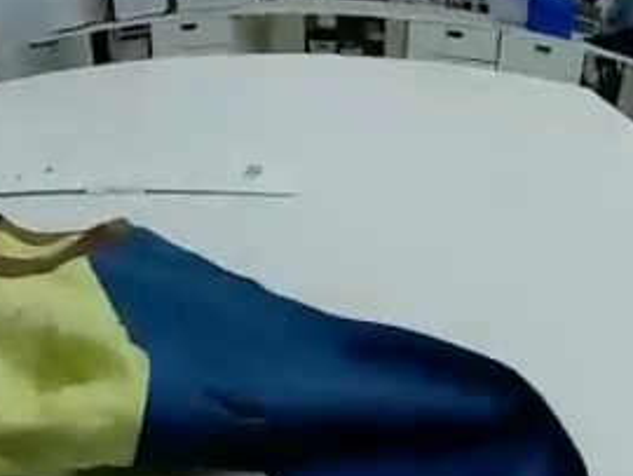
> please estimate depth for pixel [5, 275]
0.255 meters
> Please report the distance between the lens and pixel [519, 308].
0.243 meters
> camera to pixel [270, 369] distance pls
0.194 meters
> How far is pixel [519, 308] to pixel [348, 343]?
0.101 meters
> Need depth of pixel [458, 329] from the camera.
0.228 meters
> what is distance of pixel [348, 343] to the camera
0.206 meters
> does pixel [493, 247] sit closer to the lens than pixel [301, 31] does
yes
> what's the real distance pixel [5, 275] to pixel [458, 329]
0.258 meters
